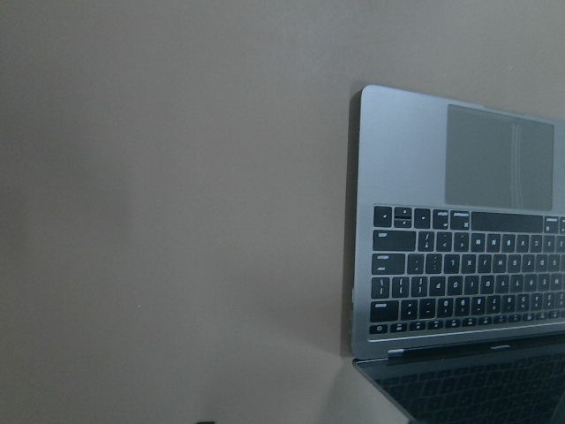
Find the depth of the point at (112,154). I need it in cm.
The camera is 25.4 centimeters from the point at (112,154).
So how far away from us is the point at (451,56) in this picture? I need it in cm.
Around 35.9 centimeters.
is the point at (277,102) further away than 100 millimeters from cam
yes
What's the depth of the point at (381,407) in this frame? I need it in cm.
33.3 centimeters, roughly.
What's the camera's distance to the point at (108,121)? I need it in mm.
252 millimeters, roughly.
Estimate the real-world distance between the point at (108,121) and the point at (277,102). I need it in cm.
My estimate is 11.5 centimeters.
